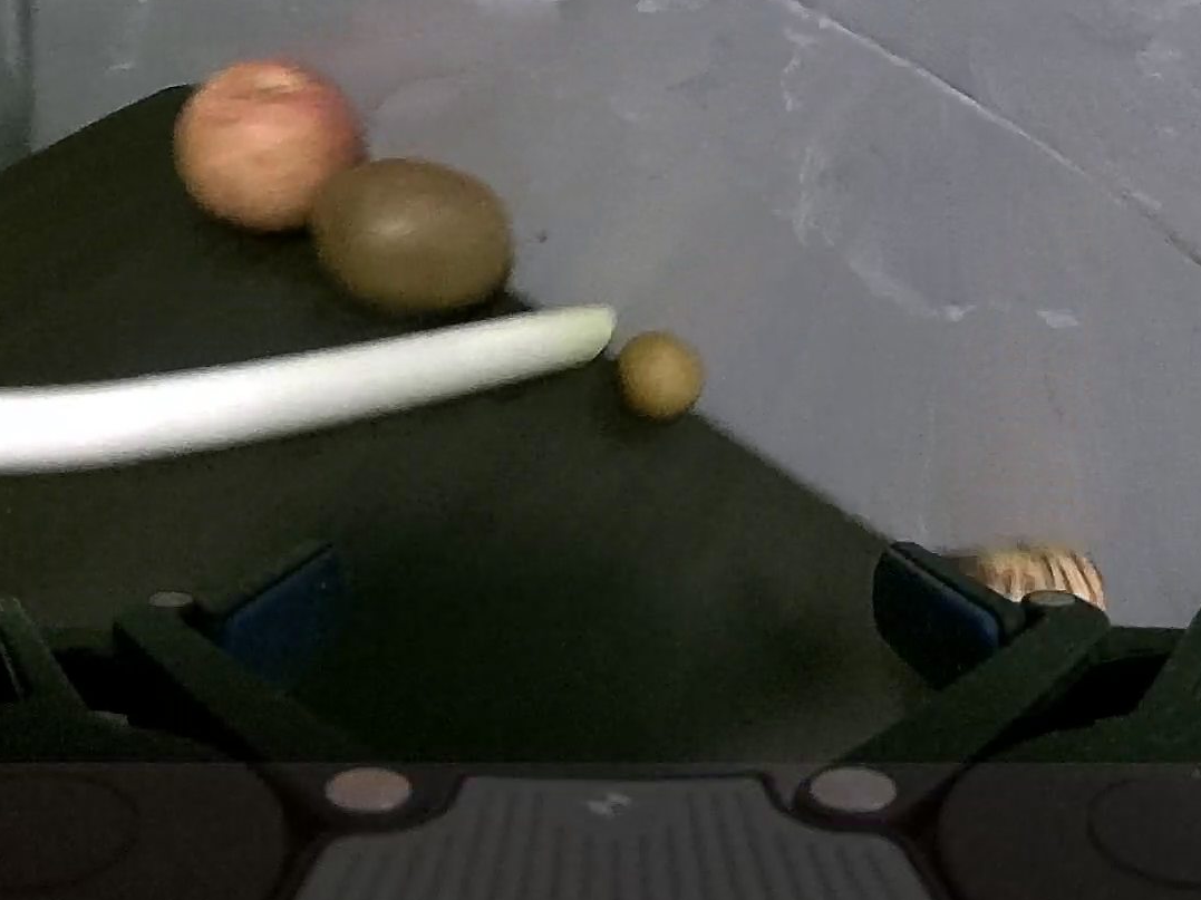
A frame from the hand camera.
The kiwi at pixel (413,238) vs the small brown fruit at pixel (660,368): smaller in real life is the small brown fruit.
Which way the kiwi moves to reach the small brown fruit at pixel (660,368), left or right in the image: right.
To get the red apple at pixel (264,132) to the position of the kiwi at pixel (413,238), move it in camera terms 57mm to the right, 40mm down and 6mm back.
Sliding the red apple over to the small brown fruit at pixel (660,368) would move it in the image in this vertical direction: down.
